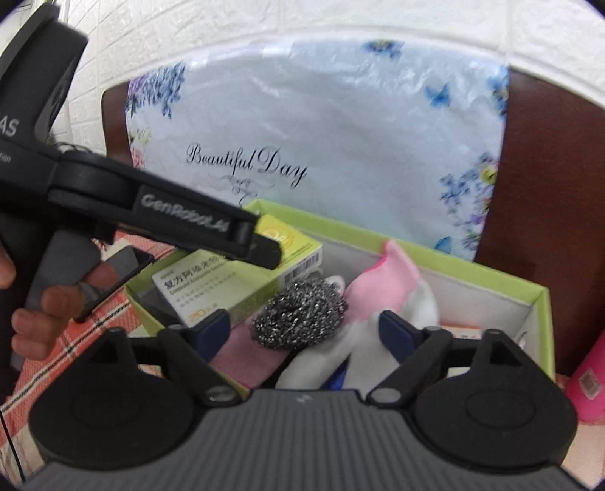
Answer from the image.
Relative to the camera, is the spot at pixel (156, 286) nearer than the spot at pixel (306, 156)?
Yes.
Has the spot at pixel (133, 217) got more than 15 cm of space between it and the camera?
No.
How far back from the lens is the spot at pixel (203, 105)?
26.9 cm.
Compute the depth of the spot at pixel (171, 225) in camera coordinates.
9.7 cm.
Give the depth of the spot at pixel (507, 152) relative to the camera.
15.1 cm.
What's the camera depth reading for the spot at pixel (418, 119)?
17.6 cm.
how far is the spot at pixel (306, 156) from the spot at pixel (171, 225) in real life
16.5 cm.
